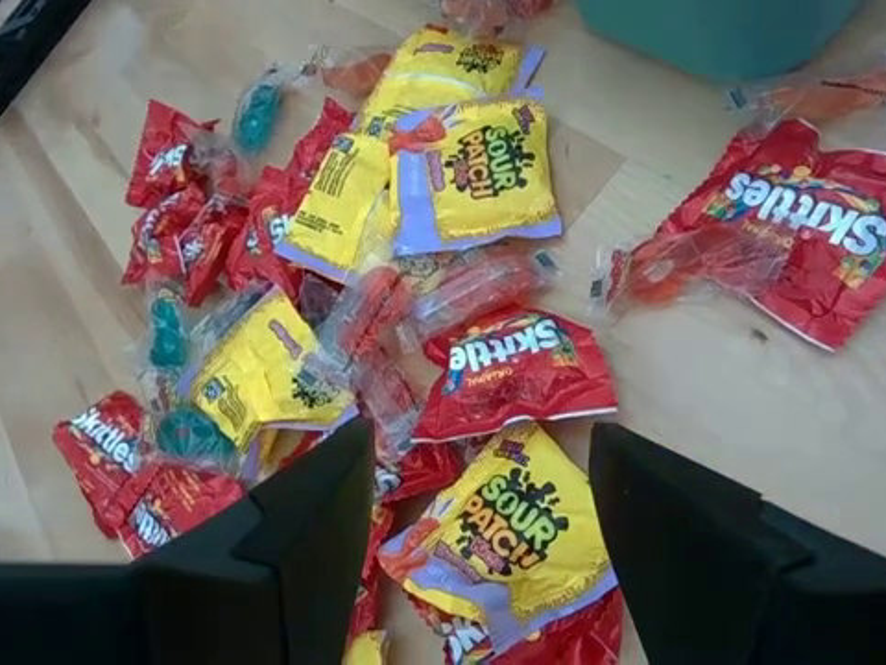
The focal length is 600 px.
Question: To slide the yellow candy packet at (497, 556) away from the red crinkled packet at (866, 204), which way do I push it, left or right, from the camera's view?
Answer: Left.

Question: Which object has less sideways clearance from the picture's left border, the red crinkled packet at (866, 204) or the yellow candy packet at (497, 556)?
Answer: The yellow candy packet.

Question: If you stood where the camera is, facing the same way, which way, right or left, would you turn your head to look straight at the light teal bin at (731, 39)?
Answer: Right.

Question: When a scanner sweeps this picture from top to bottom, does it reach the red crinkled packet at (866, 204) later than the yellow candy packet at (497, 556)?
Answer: No.

